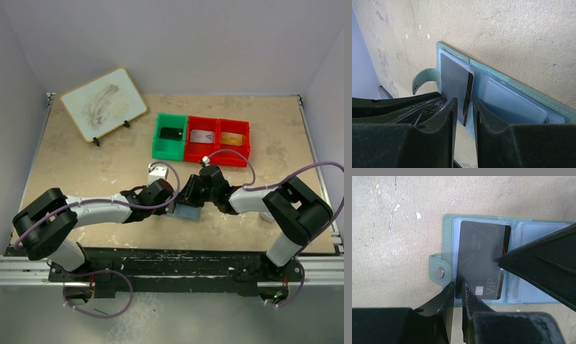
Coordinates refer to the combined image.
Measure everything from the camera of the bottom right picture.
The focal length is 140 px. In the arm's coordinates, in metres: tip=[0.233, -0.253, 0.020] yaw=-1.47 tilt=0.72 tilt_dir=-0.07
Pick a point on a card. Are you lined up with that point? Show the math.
Card: at (479, 256)
Going straight down, the gripper lands at: (457, 281)
Offset right in the picture ≈ 0.024 m
Offset up in the picture ≈ 0.030 m
Picture right, in the arm's axes = (cos(yaw), sin(yaw)) = (cos(-1.47), sin(-1.47)) = (0.101, -0.995)
Picture up, in the arm's axes = (-sin(yaw), cos(yaw)) = (0.995, 0.101)
Move = offset right × picture right + offset up × picture up = 0.024 × (0.101, -0.995) + 0.030 × (0.995, 0.101) = (0.032, -0.021) m
Goal = tip + move = (0.233, -0.253) + (0.032, -0.021) = (0.265, -0.274) m
Length of the move = √(0.032² + (-0.021)²) = 0.038 m
Lined up (within 0.02 m)? 0.038 ≥ 0.02, so no
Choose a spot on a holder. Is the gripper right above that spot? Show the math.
Holder: at (527, 232)
Going straight down, the gripper lands at: (457, 281)
Offset right in the picture ≈ 0.078 m
Offset up in the picture ≈ 0.056 m
Picture right, in the arm's axes = (cos(yaw), sin(yaw)) = (cos(-1.47), sin(-1.47)) = (0.101, -0.995)
Picture up, in the arm's axes = (-sin(yaw), cos(yaw)) = (0.995, 0.101)
Move = offset right × picture right + offset up × picture up = 0.078 × (0.101, -0.995) + 0.056 × (0.995, 0.101) = (0.064, -0.072) m
Goal = tip + move = (0.233, -0.253) + (0.064, -0.072) = (0.297, -0.325) m
Length of the move = √(0.064² + (-0.072)²) = 0.096 m
Lined up (within 0.02 m)? 0.096 ≥ 0.02, so no
